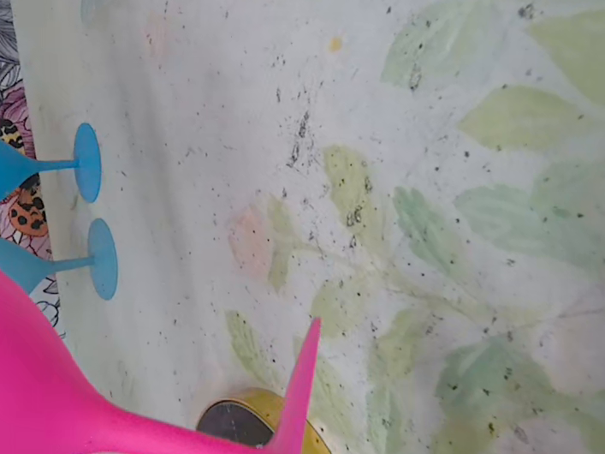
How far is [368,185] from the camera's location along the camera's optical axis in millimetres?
277

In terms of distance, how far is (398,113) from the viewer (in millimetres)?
258

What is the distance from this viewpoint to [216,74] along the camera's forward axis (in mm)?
365

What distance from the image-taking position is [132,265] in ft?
1.640

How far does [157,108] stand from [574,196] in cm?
31.5

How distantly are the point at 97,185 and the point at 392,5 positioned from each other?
1.248 ft

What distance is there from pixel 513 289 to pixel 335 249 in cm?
9.6

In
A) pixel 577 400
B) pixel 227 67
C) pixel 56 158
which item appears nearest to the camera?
pixel 577 400

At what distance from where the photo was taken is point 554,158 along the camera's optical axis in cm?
21.0

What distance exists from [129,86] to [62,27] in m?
0.185

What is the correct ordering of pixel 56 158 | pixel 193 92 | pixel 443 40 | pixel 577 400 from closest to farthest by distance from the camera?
pixel 577 400, pixel 443 40, pixel 193 92, pixel 56 158

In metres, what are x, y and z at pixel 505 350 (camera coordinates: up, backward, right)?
(-0.043, -0.233, 0.076)

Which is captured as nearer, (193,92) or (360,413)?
(360,413)

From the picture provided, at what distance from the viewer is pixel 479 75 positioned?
22.7cm

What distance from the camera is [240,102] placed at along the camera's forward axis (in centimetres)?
34.8

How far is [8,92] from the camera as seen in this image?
74.5cm

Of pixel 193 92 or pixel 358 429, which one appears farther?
pixel 193 92

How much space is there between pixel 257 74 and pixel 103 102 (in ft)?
0.800

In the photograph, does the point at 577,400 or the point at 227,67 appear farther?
the point at 227,67

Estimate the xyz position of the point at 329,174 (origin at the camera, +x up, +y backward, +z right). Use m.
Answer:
(0.026, -0.296, 0.011)

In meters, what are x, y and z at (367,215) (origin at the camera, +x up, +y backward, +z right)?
(0.006, -0.280, 0.029)

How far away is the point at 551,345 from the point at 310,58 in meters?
0.167

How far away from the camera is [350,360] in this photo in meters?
0.301
